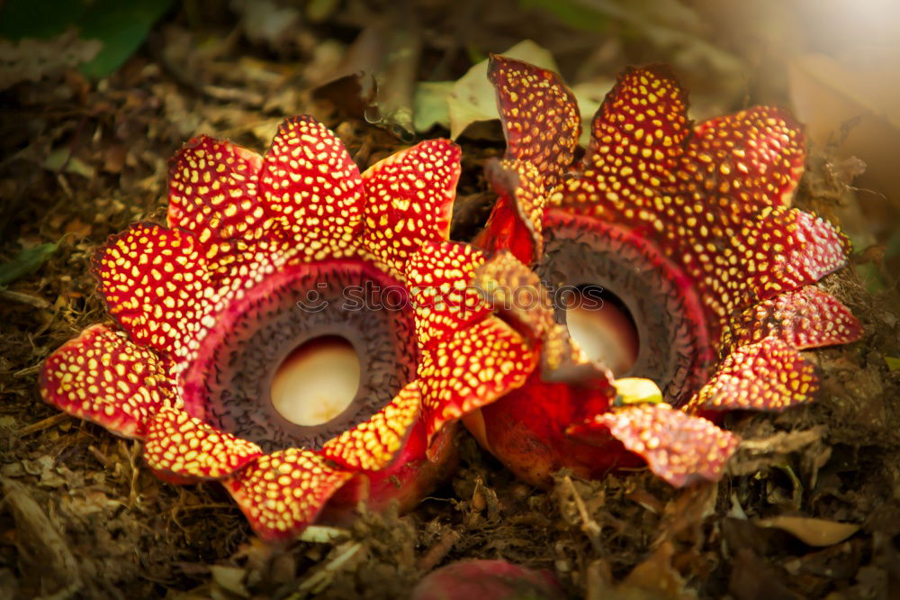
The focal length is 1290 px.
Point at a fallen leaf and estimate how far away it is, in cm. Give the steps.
Location: (481, 91)
Edge pixels: (449, 119), (539, 46)
Span in pixels = sqrt((539 - 449)^2 + (119 - 46)^2) = 116 px
Actual span: about 3.6 cm
Depth = focal length * actual span / span in pixels = 1290 * 3.6 / 116 = 40.0 cm
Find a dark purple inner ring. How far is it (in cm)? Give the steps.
Location: (298, 328)
Edge pixels: (206, 416), (404, 295)
Span in pixels = sqrt((404 - 206)^2 + (416 - 295)^2) = 232 px
Actual span: about 6.7 cm
Depth = focal length * actual span / span in pixels = 1290 * 6.7 / 232 = 37.3 cm
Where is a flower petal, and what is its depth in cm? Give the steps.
Location: (666, 441)
Edge pixels: (571, 427), (729, 458)
Span in pixels = sqrt((729 - 571)^2 + (458 - 427)^2) = 161 px
Actual span: about 3.8 cm
Depth = focal length * actual span / span in pixels = 1290 * 3.8 / 161 = 30.4 cm
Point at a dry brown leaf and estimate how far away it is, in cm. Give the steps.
Location: (811, 529)
Edge pixels: (753, 522), (859, 530)
Span in pixels = sqrt((859 - 753)^2 + (530 - 522)^2) = 106 px
Actual span: about 2.6 cm
Depth = focal length * actual span / span in pixels = 1290 * 2.6 / 106 = 31.6 cm
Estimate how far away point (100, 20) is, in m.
0.436
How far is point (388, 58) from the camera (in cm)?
42.6
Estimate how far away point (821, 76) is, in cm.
40.8
